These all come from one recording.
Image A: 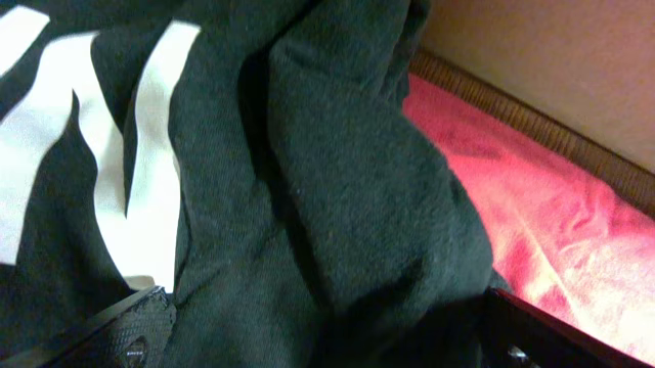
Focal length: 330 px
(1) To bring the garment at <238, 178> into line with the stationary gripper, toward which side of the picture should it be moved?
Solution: Right.
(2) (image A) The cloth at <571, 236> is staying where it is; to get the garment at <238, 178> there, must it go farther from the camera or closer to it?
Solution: Farther.
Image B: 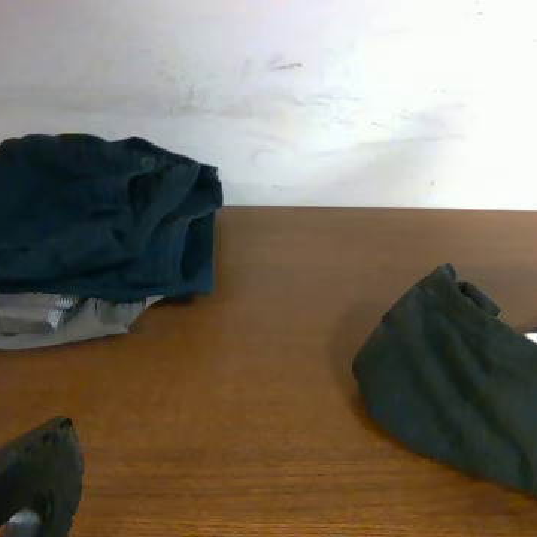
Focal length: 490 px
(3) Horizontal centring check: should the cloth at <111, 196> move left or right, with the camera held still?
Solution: Right.
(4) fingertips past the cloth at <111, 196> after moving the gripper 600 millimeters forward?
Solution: Yes.
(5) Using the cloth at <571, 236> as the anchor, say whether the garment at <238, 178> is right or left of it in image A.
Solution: Left.
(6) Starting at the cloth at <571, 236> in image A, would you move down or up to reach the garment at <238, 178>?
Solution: Up.
